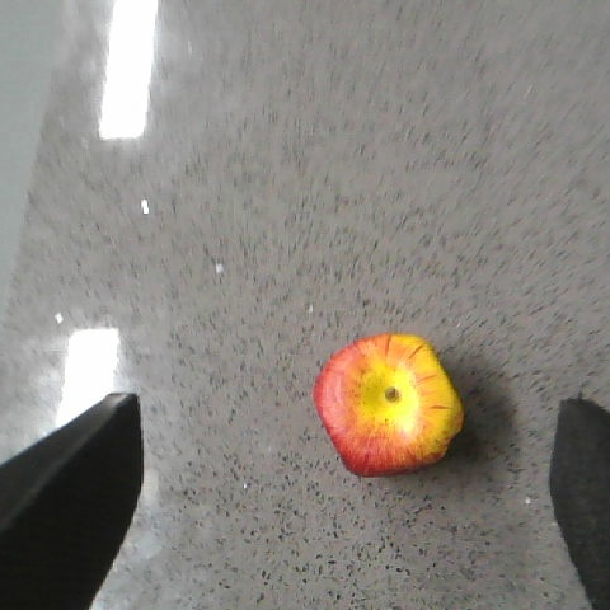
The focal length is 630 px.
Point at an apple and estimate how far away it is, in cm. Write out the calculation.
Position in the image: (389, 404)
Edges: (356, 340), (419, 466)
Size in the image = sqrt((419 - 356)^2 + (466 - 340)^2) = 141 px
Actual size: about 6.2 cm
Distance from the camera = focal length * actual size / size in the image = 630 * 6.2 / 141 = 27.7 cm
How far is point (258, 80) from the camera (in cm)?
42.2
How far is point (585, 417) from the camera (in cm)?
10.6
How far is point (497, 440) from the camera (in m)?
0.324
